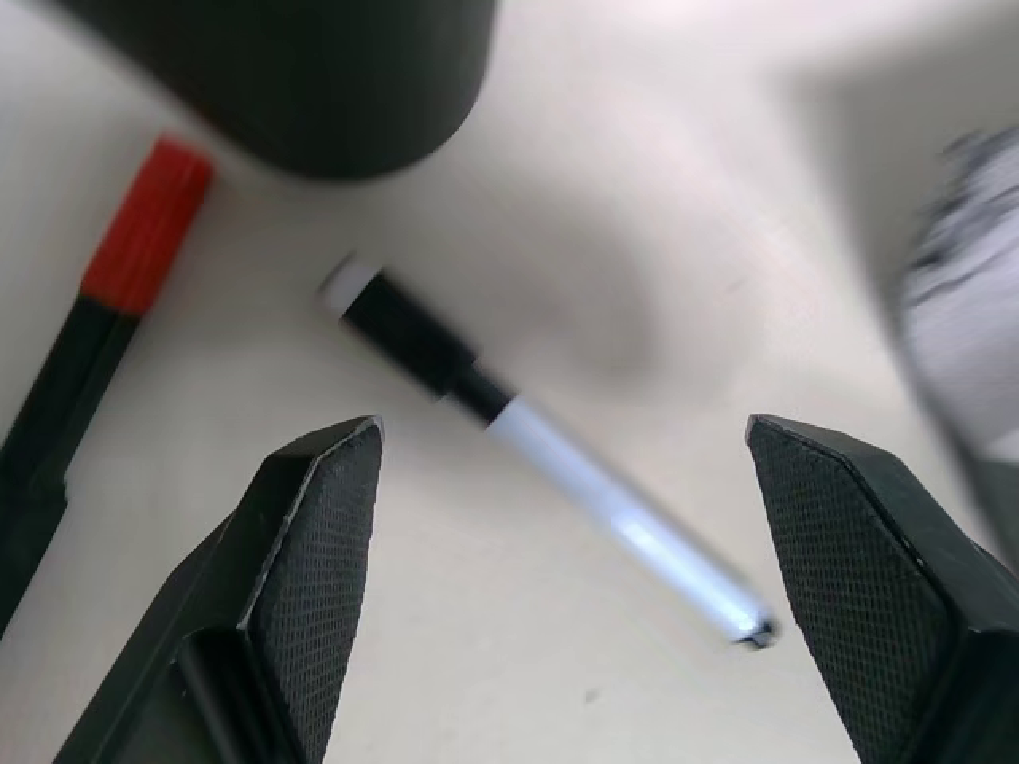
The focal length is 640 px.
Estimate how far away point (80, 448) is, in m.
0.123
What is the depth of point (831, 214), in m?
0.132
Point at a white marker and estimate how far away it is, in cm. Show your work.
Position in the image: (534, 451)
Edge pixels: (332, 270), (776, 636)
Span in pixels = √((776 - 332)² + (636 - 270)²) = 575 px
True span ≈ 11.7 cm
Depth = focal length · true span / span in pixels = 640 · 11.7 / 575 = 13.0 cm
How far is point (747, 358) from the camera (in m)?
0.131
